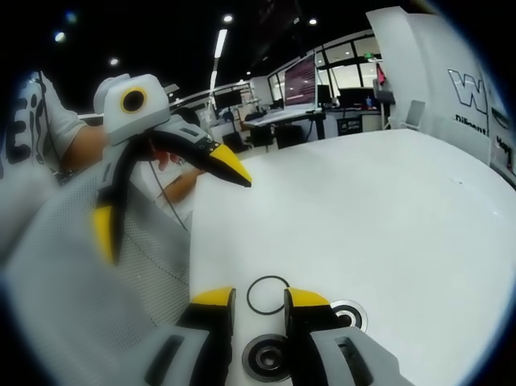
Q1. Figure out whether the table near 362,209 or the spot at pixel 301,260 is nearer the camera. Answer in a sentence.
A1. The spot at pixel 301,260 is the nearer one.

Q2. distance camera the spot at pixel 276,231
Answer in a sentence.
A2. It's roughly 8.8 inches from the lens.

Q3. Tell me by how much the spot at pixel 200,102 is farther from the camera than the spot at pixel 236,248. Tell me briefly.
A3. Something like 145.6 inches.

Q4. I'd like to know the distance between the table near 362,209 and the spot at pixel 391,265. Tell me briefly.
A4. Somewhere around 4.0 inches.

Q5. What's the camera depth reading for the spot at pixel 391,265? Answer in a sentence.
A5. The camera is 5.3 inches from the spot at pixel 391,265.

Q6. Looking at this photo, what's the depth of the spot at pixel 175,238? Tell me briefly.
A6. 9.6 inches.

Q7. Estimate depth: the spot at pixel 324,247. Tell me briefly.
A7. Approximately 7.2 inches.

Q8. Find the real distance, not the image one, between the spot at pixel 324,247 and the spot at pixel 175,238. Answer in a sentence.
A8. It's about 8.6 inches.

